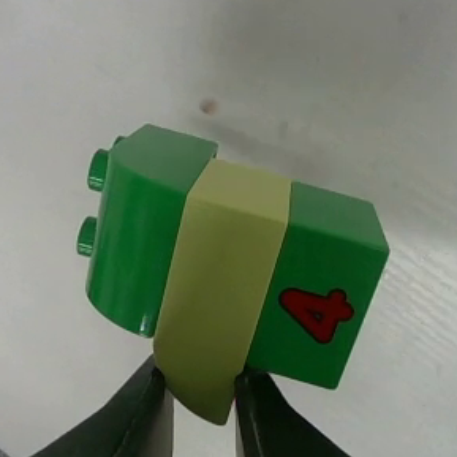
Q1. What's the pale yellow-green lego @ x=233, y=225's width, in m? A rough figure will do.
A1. 0.02 m

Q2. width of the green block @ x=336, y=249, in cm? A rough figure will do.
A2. 2 cm

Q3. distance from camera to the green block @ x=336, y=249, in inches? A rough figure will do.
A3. 5 in

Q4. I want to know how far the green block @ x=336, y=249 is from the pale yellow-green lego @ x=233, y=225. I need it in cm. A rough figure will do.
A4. 2 cm

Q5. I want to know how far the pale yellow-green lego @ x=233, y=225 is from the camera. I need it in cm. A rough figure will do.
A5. 11 cm

